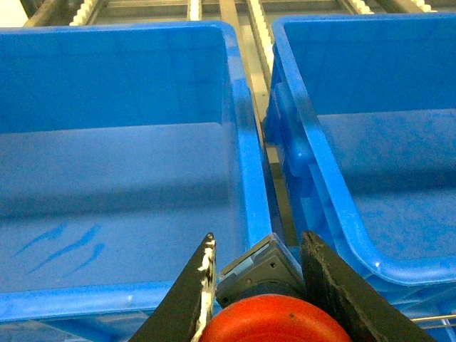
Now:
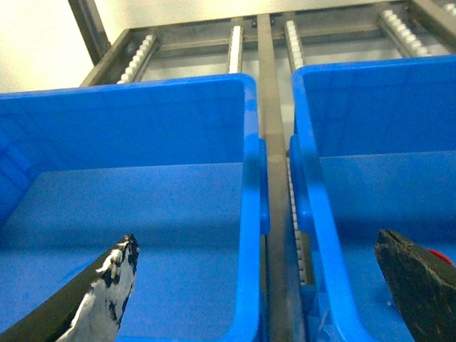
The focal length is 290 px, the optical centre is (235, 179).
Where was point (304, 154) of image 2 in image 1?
[296, 98]
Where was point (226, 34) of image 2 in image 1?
out of view
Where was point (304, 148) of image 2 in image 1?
[296, 92]
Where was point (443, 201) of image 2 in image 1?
[404, 156]
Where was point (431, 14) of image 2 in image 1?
out of view
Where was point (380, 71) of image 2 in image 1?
[355, 25]
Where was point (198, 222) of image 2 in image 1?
[172, 183]
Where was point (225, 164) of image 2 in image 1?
[196, 124]
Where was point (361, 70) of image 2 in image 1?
[338, 24]
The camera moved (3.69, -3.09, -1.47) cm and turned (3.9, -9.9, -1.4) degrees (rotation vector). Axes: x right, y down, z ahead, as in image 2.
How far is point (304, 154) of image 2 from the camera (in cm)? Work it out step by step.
Same point in image 1: (296, 98)
Lens distortion: small
Without the rotation = (296, 98) rotated by (-3.9, 9.9, 1.4) degrees = (351, 117)
Shift in x = 351 - 304 = 47 px
Pixels from centre = 351 - 235 = 116 px
Depth = (focal length * move right - pixels from centre * move ahead) / shift = (290 * 3.69 - 116 * (-1.47)) / 47 = (1070.1 - (-170.52)) / 47 = 1240.62 / 47 = 26.4 cm
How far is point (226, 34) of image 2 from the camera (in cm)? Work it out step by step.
Same point in image 1: out of view, so can't triangulate
Depth ≈ 94.9 cm
